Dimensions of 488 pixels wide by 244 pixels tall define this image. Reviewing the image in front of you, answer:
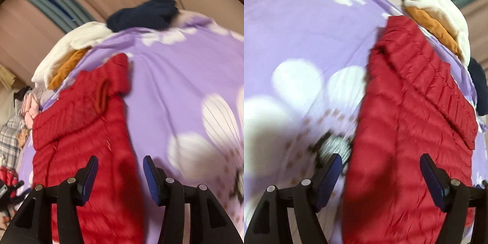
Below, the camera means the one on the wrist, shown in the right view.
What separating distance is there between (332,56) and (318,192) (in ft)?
0.678

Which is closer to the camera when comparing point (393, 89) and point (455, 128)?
point (393, 89)

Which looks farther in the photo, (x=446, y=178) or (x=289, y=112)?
(x=289, y=112)

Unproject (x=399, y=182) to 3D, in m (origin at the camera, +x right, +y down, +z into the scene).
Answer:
(0.042, 0.079, 0.159)

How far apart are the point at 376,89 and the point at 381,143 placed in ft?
0.260

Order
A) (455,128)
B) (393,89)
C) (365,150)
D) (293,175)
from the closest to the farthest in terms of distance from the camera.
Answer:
1. (293,175)
2. (365,150)
3. (393,89)
4. (455,128)

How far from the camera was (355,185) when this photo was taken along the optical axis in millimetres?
139

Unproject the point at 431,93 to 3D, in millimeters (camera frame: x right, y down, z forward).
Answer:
(137, -62, 253)

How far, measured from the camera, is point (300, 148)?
13.5 cm

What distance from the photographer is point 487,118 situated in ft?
3.284

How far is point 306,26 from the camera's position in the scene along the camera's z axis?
194mm

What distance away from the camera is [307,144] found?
14.0 cm

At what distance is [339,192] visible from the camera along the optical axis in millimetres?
139

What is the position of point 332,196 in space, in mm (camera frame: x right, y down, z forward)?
(-40, 85, 133)

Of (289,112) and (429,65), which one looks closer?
(289,112)

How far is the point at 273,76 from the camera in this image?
0.457 ft

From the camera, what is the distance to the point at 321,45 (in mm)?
201

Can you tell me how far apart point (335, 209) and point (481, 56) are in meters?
1.498

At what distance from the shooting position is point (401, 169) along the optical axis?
16.8 cm

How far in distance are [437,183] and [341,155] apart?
114 millimetres

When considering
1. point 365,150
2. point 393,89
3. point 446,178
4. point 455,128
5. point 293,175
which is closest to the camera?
point 446,178

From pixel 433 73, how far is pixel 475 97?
1.743ft

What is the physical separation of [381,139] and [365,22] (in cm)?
33.9
